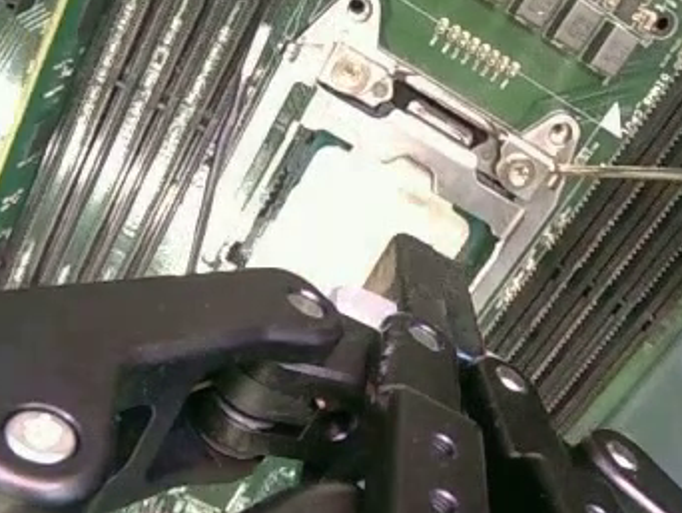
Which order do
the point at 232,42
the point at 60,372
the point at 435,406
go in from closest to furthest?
the point at 60,372 → the point at 435,406 → the point at 232,42

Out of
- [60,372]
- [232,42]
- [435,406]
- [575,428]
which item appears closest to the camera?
[60,372]

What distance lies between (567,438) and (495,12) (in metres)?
0.123

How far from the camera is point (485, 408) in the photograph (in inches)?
4.61

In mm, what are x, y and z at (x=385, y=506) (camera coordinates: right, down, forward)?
(5, 25, 77)

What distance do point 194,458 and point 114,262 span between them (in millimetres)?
112

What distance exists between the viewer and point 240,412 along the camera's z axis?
0.109 meters

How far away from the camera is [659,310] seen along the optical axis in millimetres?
213

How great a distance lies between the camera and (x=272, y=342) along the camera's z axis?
0.104 m

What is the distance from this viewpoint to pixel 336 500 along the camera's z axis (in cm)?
8.4

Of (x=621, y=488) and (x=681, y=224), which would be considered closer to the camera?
(x=621, y=488)

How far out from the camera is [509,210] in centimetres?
19.8

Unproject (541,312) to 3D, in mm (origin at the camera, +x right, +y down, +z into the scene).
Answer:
(55, 15, 214)

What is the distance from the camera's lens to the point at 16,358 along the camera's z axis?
0.251 feet

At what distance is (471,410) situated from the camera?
0.395 ft

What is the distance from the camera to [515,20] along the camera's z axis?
7.33 inches

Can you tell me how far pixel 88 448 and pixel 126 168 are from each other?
137 millimetres

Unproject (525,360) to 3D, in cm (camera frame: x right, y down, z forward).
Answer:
(5.2, 2.9, 22.0)

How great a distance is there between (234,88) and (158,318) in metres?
0.108

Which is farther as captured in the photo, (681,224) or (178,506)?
(178,506)

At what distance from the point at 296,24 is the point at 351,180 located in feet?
0.124

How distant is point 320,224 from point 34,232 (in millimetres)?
73
